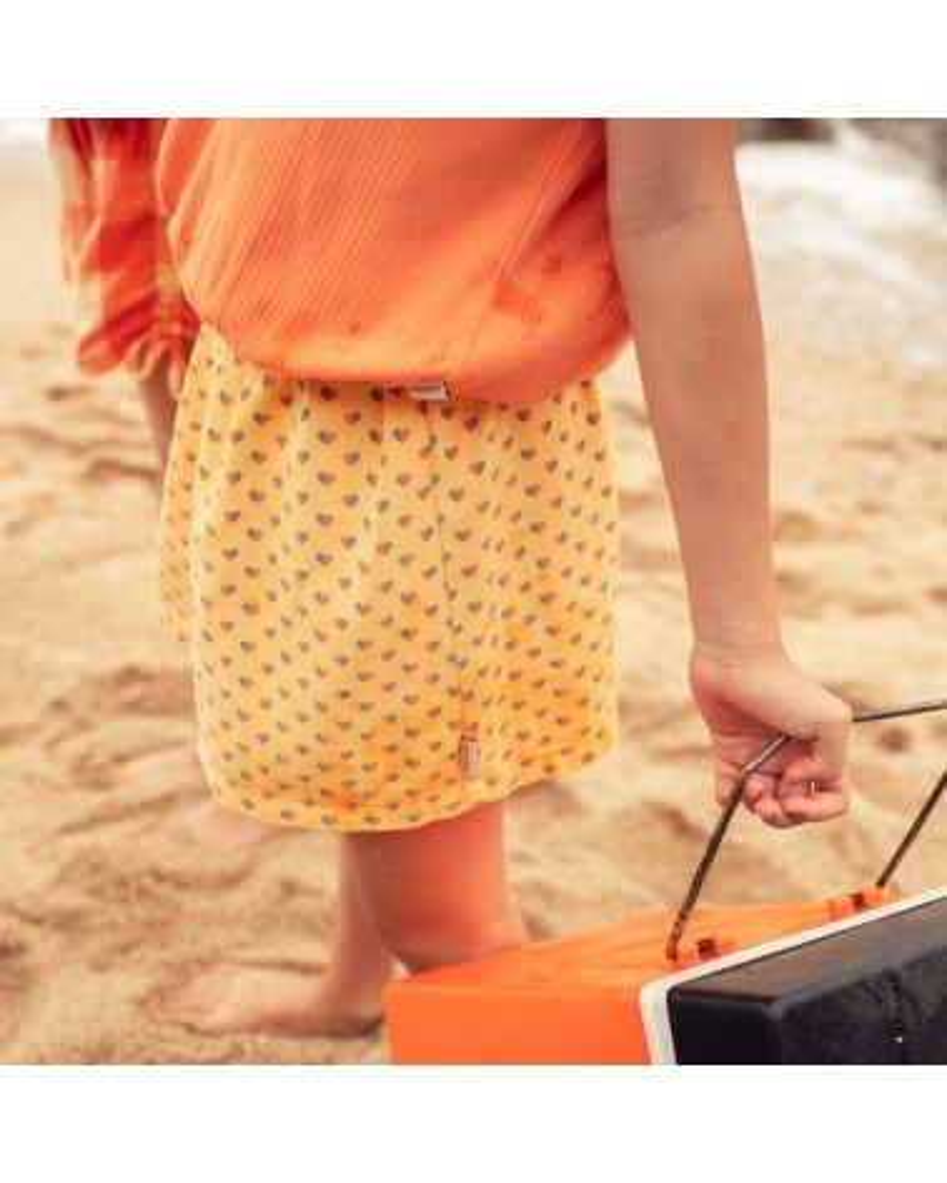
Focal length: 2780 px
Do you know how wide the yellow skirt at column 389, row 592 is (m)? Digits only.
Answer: 0.31
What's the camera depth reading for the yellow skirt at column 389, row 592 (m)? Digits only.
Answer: 1.58
